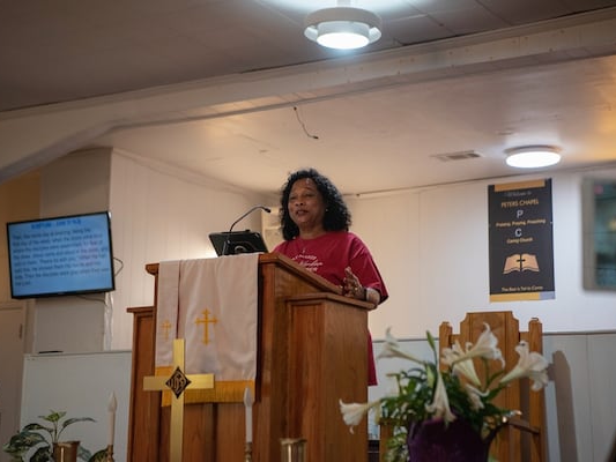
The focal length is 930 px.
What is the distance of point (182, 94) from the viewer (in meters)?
6.28

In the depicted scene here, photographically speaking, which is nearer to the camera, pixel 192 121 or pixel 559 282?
pixel 192 121

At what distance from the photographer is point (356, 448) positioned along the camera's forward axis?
3.23 metres

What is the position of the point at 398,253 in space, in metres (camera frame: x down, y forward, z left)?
(0.22, 9.08, -0.88)

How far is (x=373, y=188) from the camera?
916 centimetres

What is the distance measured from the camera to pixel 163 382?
3.08 metres

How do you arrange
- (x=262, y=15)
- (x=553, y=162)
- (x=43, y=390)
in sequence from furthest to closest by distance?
(x=553, y=162) → (x=43, y=390) → (x=262, y=15)

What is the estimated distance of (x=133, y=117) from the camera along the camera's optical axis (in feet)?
21.2

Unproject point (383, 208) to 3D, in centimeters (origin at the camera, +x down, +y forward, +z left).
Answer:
(-22, 922, -75)

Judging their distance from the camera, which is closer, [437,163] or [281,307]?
[281,307]

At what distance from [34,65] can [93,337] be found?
2474 millimetres

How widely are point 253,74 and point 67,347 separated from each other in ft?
9.83

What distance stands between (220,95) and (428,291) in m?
3.55

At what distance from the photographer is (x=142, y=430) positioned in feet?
10.8

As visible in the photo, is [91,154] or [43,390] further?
[91,154]

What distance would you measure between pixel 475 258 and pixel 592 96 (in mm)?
2652

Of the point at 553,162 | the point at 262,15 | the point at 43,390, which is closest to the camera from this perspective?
the point at 262,15

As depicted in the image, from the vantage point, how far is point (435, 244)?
8887 mm

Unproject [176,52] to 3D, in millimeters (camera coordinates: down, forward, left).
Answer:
(-1095, 5668, 808)

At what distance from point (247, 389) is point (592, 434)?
2.47 meters

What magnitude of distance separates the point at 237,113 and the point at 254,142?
95cm

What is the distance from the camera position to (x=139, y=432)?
10.8ft

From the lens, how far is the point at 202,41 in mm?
5475
